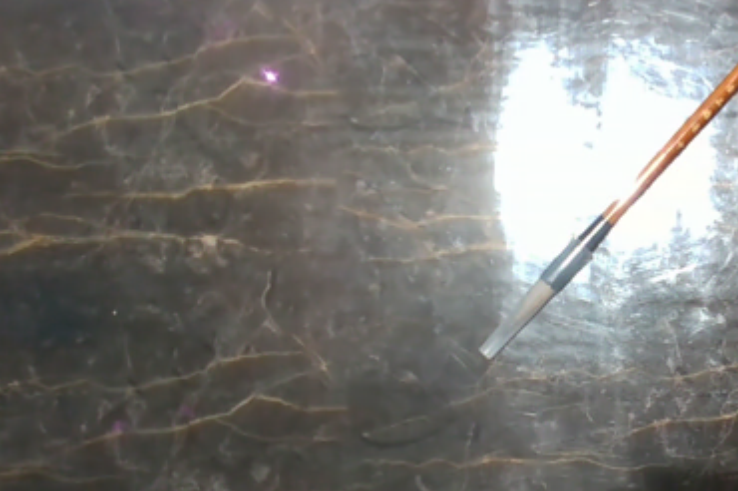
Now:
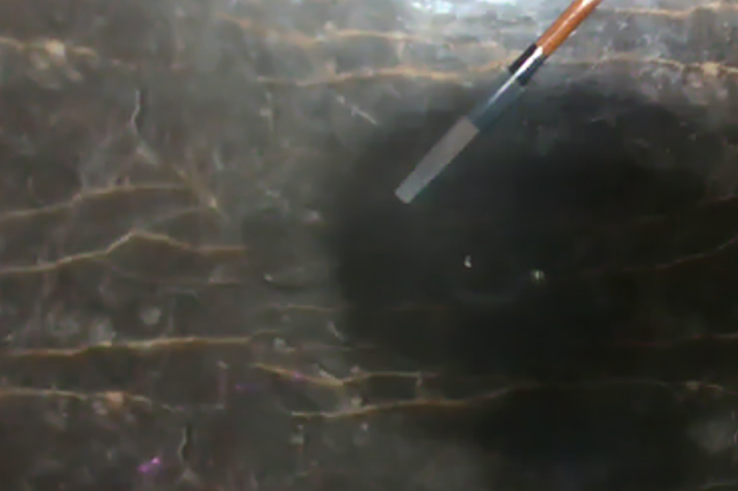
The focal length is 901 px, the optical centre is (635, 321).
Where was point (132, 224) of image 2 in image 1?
[253, 388]
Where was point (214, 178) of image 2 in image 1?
[326, 344]
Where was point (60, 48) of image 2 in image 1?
[213, 240]
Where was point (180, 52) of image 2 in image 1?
[307, 240]
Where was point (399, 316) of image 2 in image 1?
[480, 469]
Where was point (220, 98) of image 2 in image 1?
[336, 276]
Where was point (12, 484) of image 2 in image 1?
out of view
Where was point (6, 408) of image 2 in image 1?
out of view
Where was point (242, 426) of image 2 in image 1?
out of view
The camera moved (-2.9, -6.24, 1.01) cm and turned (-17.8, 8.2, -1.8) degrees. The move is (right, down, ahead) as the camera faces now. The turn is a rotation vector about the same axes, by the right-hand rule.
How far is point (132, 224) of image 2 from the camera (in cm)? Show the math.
Match in image 1: (253, 388)
Lens distortion: small
With the camera's turn undone = (253, 388) rotated by (17.8, -8.2, 1.8) degrees = (77, 82)
Disparity in y = 82 - 224 = -142 px
Pixels from centre = 82 - 321 = -239 px
Depth = (focal length * move down - pixels from centre * move ahead) / disparity = (901 * (-6.24) - (-239) * 1.01) / (-142) = (-5622.24 - (-241.39)) / (-142) = -5380.85 / (-142) = 37.9 cm
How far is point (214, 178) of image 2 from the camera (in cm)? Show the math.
Match in image 1: (326, 344)
Lens distortion: small
With the camera's turn undone = (326, 344) rotated by (17.8, -8.2, 1.8) degrees = (158, 35)
Disparity in y = 35 - 178 = -143 px
Pixels from centre = 35 - 321 = -286 px
Depth = (focal length * move down - pixels from centre * move ahead) / disparity = (901 * (-6.24) - (-286) * 1.01) / (-143) = (-5622.24 - (-288.86)) / (-143) = -5333.38 / (-143) = 37.3 cm
